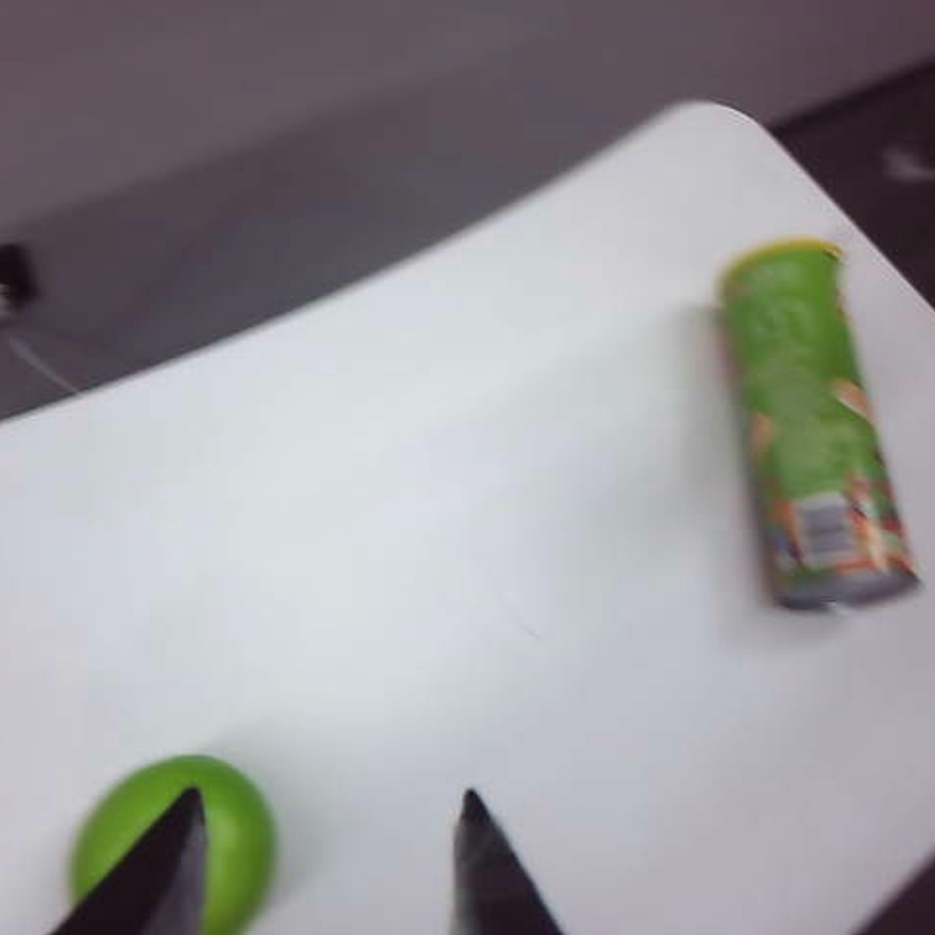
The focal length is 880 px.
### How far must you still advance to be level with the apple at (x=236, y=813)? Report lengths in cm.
17.4

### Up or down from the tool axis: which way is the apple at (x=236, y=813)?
down

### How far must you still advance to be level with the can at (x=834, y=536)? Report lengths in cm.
31.9

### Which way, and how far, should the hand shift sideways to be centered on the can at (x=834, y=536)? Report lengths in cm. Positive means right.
22.0

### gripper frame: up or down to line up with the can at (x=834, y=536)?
down

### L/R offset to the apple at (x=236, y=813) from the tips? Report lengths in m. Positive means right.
-0.063

